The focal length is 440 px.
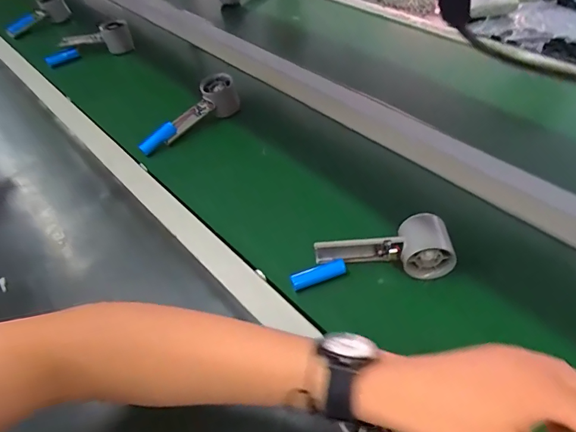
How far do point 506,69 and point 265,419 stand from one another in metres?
1.24

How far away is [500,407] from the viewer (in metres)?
0.27

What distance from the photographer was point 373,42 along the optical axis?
129.6cm

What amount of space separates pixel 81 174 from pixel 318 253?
1.402 feet

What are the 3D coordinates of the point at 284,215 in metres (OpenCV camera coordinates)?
(-0.006, -0.002, 0.800)

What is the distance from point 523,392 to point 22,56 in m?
1.10

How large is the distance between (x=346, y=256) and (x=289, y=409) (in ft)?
0.61

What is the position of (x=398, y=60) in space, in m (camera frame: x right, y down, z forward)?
(0.344, -0.482, 1.349)

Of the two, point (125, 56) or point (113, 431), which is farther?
point (125, 56)

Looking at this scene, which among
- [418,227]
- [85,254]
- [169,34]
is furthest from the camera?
[169,34]

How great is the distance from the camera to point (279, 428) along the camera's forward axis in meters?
0.42

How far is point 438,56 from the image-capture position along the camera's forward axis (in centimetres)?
131.3

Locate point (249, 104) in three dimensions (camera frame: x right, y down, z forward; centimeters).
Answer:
(-8.8, -25.5, 99.7)

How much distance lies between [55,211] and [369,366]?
546 millimetres

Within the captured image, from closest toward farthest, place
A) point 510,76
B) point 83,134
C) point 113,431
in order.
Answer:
point 113,431 < point 83,134 < point 510,76

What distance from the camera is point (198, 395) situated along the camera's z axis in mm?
327

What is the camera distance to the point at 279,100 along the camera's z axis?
0.99 metres

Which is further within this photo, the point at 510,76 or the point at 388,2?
the point at 510,76

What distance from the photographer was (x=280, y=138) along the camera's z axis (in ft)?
3.58

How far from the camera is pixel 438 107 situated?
1.42m

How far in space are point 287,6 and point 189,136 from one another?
25.13 inches

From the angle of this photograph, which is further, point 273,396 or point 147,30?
point 147,30

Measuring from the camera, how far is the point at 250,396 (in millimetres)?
312
